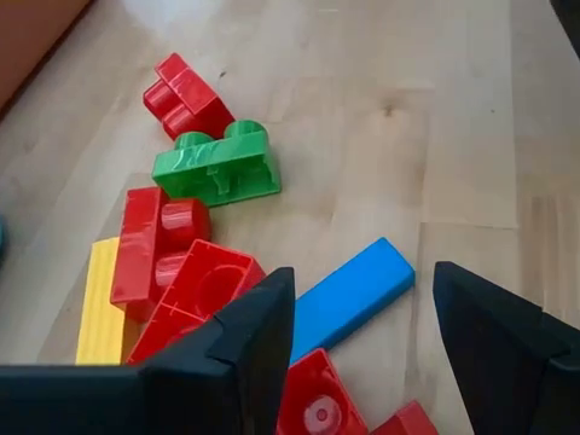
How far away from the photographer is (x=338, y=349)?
176 mm

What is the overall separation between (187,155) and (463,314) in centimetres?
17.4

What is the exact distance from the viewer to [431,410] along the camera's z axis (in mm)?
154

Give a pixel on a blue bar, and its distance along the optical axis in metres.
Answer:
(351,294), 0.173 metres

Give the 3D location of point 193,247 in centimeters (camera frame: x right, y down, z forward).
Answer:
(-4.2, 1.3, 17.7)

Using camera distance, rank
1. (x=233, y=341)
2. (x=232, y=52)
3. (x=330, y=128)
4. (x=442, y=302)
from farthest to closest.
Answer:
1. (x=232, y=52)
2. (x=330, y=128)
3. (x=442, y=302)
4. (x=233, y=341)

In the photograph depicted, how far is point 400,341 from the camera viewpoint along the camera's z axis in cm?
17.1

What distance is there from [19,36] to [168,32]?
0.113 m

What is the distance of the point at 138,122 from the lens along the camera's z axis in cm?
29.0

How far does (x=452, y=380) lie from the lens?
0.517 ft

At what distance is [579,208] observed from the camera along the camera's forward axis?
180mm

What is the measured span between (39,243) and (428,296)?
0.233 metres

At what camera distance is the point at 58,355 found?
8.28 inches

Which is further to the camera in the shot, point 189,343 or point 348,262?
point 348,262

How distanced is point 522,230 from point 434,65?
5.03 inches

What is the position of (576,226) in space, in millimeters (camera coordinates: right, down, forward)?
(138, 4, 176)

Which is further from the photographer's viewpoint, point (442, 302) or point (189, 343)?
point (442, 302)

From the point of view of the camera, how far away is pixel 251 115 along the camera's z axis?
26.6 cm
